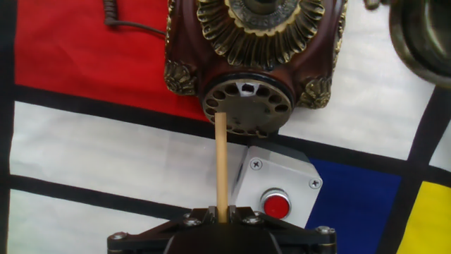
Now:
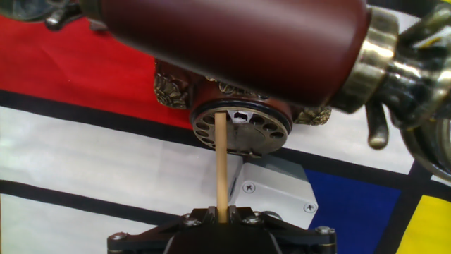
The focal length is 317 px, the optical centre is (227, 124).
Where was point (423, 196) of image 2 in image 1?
[423, 182]
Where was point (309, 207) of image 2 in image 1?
[314, 182]
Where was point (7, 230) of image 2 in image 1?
[13, 228]
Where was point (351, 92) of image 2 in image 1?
moved
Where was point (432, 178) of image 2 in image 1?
[430, 163]
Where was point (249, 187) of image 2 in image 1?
[256, 164]
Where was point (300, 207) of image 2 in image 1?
[305, 182]
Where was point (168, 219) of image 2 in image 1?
[177, 213]
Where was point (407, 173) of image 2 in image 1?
[406, 158]
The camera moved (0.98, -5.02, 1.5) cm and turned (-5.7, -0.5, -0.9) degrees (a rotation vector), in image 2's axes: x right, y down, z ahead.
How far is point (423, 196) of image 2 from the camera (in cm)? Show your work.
In image 1: (423, 182)
Lens distortion: small
With the camera's turn undone = (423, 182) rotated by (5.7, 0.5, 0.9) degrees = (423, 153)
Disparity in y = 153 − 196 = -43 px
Pixels from centre = 153 − 124 = 29 px
Depth = (focal length × move down − pixels from centre × move ahead) / disparity = (317 × (-5.02) − 29 × 1.5) / (-43) = (-1591.34 − 43.5) / (-43) = -1634.84 / (-43) = 38.0 cm
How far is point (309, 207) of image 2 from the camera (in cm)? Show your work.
In image 1: (314, 182)
Lens distortion: small
With the camera's turn undone = (314, 182) rotated by (5.7, 0.5, 0.9) degrees = (315, 151)
Disparity in y = 151 − 207 = -56 px
Pixels from centre = 151 − 124 = 27 px
Depth = (focal length × move down − pixels from centre × move ahead) / disparity = (317 × (-5.02) − 27 × 1.5) / (-56) = (-1591.34 − 40.5) / (-56) = -1631.84 / (-56) = 29.1 cm
